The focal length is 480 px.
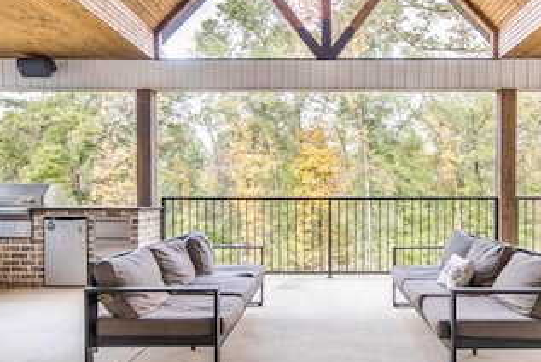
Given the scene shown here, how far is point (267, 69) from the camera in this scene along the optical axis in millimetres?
5689

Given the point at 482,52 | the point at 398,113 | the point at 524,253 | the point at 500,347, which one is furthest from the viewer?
the point at 398,113

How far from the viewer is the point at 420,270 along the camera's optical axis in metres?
3.88

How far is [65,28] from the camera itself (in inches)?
192

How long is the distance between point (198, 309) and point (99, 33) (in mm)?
3296

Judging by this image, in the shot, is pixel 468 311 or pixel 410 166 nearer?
pixel 468 311

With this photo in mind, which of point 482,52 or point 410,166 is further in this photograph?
point 410,166

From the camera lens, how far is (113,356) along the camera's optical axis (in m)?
3.33

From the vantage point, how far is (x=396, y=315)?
13.3ft

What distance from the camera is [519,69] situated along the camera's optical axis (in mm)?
5298

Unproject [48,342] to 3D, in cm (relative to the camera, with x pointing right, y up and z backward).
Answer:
(-155, -115, -367)

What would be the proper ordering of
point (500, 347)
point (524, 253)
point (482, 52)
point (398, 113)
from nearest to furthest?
1. point (500, 347)
2. point (524, 253)
3. point (482, 52)
4. point (398, 113)

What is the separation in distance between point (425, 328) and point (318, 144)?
600 cm

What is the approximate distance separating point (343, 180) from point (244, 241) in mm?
2535

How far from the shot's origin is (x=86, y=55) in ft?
19.2

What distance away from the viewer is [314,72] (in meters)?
5.62

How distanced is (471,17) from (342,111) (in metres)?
4.10

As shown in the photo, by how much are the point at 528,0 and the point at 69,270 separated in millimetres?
5617

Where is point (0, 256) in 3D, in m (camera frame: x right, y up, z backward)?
(-2.93, -0.84, -5.76)

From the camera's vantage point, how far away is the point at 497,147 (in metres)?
5.49

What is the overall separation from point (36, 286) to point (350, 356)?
3969mm

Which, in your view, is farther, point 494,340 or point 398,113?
point 398,113

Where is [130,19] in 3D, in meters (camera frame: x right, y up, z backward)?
(-1.43, 1.71, -5.29)
